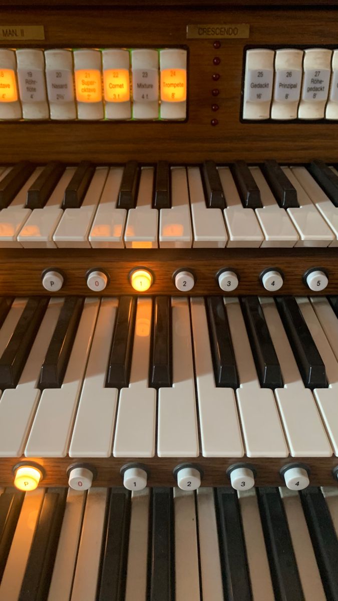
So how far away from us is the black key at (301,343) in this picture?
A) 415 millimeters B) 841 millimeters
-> A
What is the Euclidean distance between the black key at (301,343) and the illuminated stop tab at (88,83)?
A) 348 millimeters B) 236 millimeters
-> B
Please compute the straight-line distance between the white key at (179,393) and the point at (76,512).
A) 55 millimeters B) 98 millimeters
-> B
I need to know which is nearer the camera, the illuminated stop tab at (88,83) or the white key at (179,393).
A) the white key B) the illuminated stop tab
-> A
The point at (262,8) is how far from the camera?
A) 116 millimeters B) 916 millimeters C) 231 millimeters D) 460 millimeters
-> D
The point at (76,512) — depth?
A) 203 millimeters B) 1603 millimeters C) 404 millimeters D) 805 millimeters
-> C
